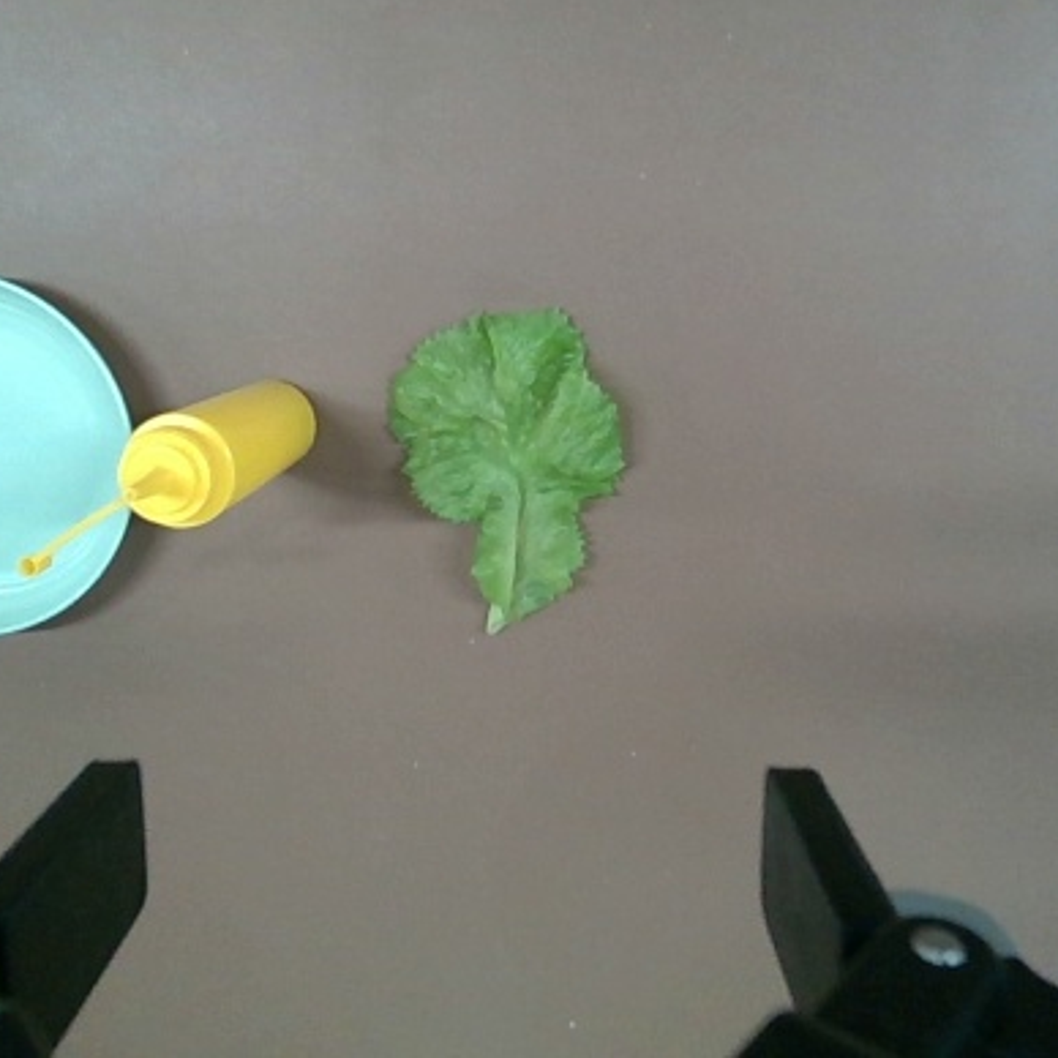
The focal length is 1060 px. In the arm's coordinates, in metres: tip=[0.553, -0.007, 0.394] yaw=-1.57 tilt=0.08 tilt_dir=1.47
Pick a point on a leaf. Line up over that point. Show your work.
Leaf: pixel (505, 424)
Where the gripper would land: (564, 444)
Gap right in the picture ≈ -0.030 m
Gap up in the picture ≈ 0.011 m
Picture right, in the arm's axes = (cos(yaw), sin(yaw)) = (cos(-1.57), sin(-1.57)) = (0.001, -1.000)
Picture up, in the arm's axes = (-sin(yaw), cos(yaw)) = (1.000, 0.001)
Move = gap right * picture right + gap up * picture up = -0.030 * (0.001, -1.000) + 0.011 * (1.000, 0.001) = (0.011, 0.030) m
New position = tip + move = (0.553, -0.007) + (0.011, 0.030) = (0.564, 0.023) m
Length of the move = sqrt(0.011^2 + 0.030^2) = 0.032 m
Already lined up (within 0.02 m)? 0.032 >= 0.02, so no
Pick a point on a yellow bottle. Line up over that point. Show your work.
Yellow bottle: pixel (194, 459)
Where the gripper would land: (564, 444)
Gap right in the picture ≈ -0.142 m
Gap up in the picture ≈ 0.014 m
Picture right, in the arm's axes = (cos(yaw), sin(yaw)) = (cos(-1.57), sin(-1.57)) = (0.001, -1.000)
Picture up, in the arm's axes = (-sin(yaw), cos(yaw)) = (1.000, 0.001)
Move = gap right * picture right + gap up * picture up = -0.142 * (0.001, -1.000) + 0.014 * (1.000, 0.001) = (0.014, 0.142) m
New position = tip + move = (0.553, -0.007) + (0.014, 0.142) = (0.567, 0.135) m
Length of the move = sqrt(0.014^2 + 0.142^2) = 0.143 m
Already lined up (within 0.02 m)? 0.143 >= 0.02, so no
